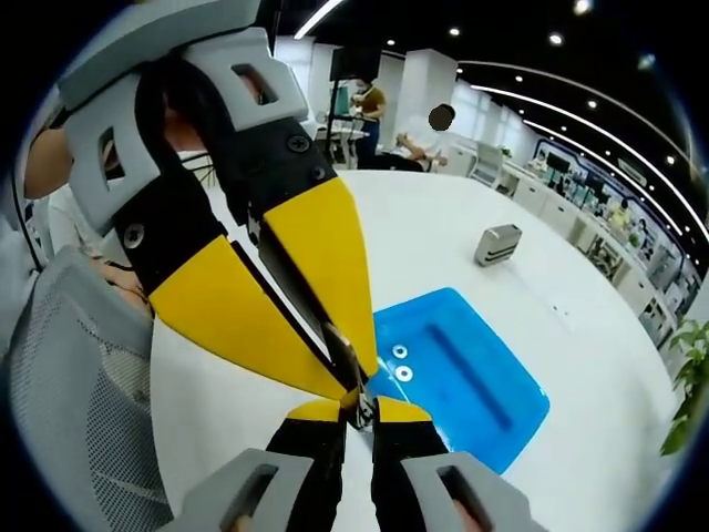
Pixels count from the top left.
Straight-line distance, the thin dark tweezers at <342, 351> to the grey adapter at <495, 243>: 38 centimetres.
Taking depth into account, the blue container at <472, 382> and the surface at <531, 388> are 7 centimetres apart.
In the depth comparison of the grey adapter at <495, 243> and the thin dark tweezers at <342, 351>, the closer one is the thin dark tweezers.
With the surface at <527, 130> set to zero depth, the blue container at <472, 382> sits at -326 centimetres.
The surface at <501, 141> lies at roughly 370 centimetres from the camera.
